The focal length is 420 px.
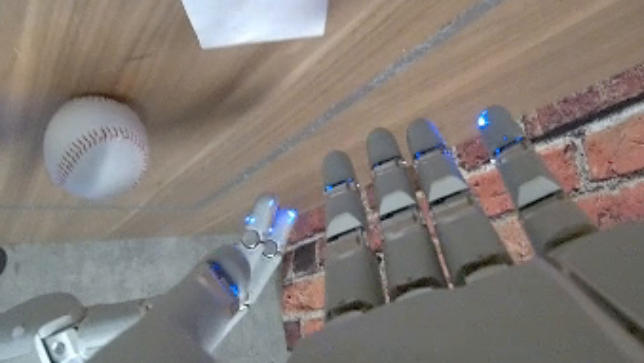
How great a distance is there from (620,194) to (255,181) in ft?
1.421

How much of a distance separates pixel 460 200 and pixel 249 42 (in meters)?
0.219

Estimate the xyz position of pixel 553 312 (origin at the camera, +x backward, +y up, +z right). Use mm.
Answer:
(-61, -18, 34)

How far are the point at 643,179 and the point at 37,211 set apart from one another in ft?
2.310

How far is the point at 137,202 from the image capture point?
1.868 ft

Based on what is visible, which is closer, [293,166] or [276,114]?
[276,114]

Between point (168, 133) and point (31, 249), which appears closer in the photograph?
point (168, 133)

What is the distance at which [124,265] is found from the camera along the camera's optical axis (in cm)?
75.4

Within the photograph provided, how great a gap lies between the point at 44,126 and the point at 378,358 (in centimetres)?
37.0

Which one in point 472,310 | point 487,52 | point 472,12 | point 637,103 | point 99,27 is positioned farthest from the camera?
point 637,103

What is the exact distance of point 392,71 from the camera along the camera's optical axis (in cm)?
35.7

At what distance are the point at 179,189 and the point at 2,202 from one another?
7.33 inches

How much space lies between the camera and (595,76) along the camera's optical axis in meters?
0.444

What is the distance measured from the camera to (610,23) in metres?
0.346

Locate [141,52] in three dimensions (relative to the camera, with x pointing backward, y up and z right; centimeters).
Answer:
(-27.9, 7.7, -11.7)

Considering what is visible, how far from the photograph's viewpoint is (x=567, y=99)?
49.6 cm

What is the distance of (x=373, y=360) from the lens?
6.5 centimetres

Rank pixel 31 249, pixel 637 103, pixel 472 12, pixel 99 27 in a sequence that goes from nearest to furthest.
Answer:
pixel 99 27 < pixel 472 12 < pixel 637 103 < pixel 31 249

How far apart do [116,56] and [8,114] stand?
112 millimetres

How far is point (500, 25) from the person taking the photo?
0.320 meters

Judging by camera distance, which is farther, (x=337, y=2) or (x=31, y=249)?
(x=31, y=249)

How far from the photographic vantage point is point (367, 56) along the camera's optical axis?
32.9cm

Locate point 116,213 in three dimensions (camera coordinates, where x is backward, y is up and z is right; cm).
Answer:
(-59.6, -4.1, -28.4)
